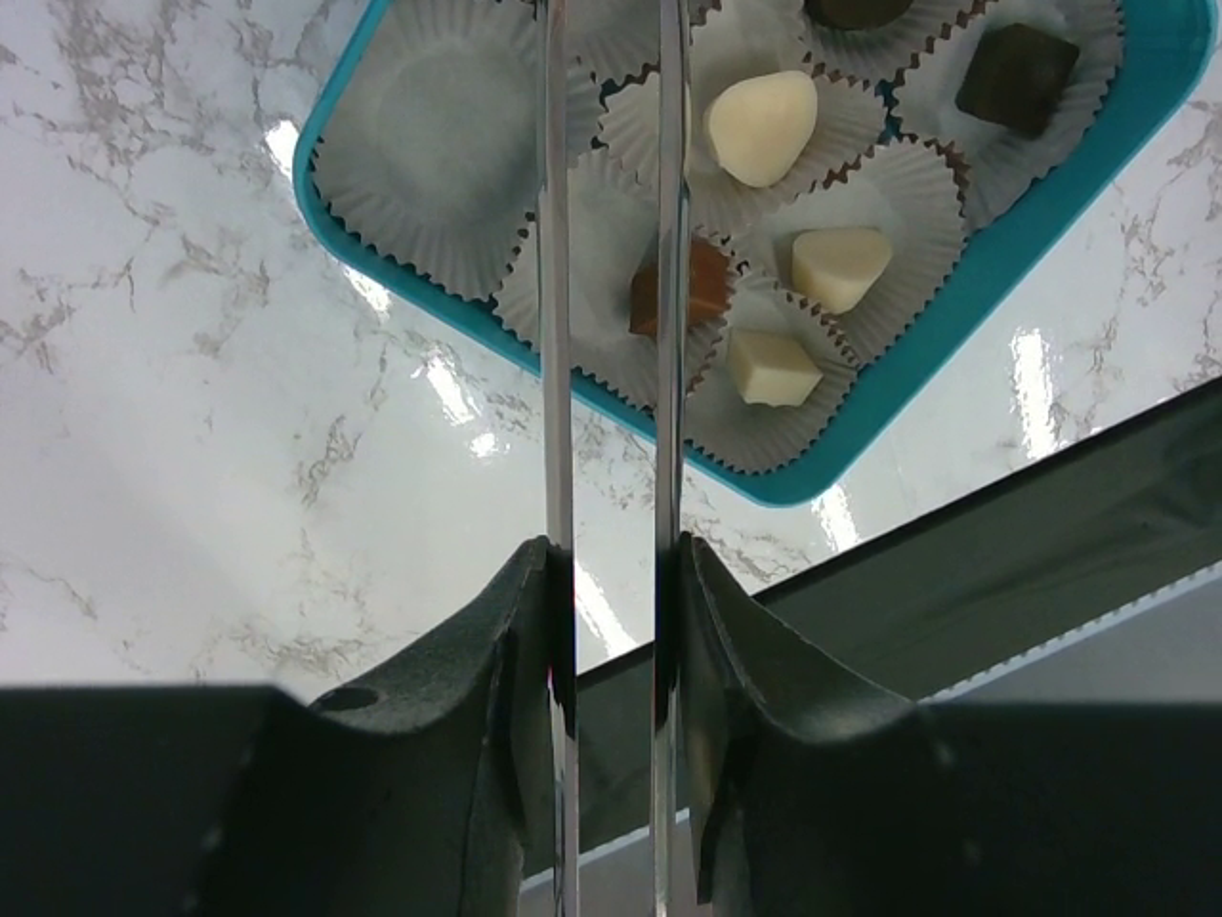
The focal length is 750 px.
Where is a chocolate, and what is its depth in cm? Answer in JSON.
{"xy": [1016, 81], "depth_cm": 23.0}
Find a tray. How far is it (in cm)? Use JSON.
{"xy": [1169, 33], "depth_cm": 20.6}
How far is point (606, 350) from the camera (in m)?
0.258
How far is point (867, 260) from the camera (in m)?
0.246
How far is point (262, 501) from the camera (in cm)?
27.4
